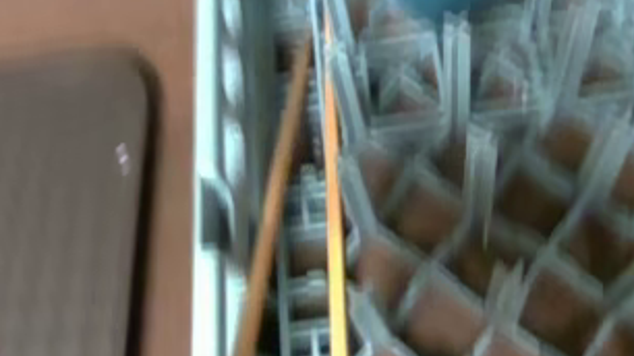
**Question:** How far is the point at <204, 290> from where the picture was taken? I need it in cm. No need to be exact. Spell it out.
**Answer:** twenty-four centimetres

**Question:** Determine the additional camera distance of the point at <160, 166> over the point at <233, 354>. I need it in cm. No need to be exact. Spell it out.
**Answer:** thirteen centimetres

**Question:** Find the distance between the point at <289, 228> and the camera. I need it in cm. No need to be exact. Spell it out.
**Answer:** thirty-four centimetres

**Question:** How far is the point at <204, 290> away from the point at <452, 218>? I need it in cm. No need to be exact. Spell it out.
**Answer:** fourteen centimetres

**Question:** What's farther from the viewpoint: the point at <452, 218> or the point at <452, 9>?
**Answer:** the point at <452, 218>

**Question:** The point at <160, 166> and the point at <452, 9>: distance? I need it in cm. No need to be exact. Spell it out.
**Answer:** nineteen centimetres

**Question:** I'd like the distance from the camera to the point at <552, 183>. I need it in cm. No need to be exact. Spell it out.
**Answer:** thirty-three centimetres

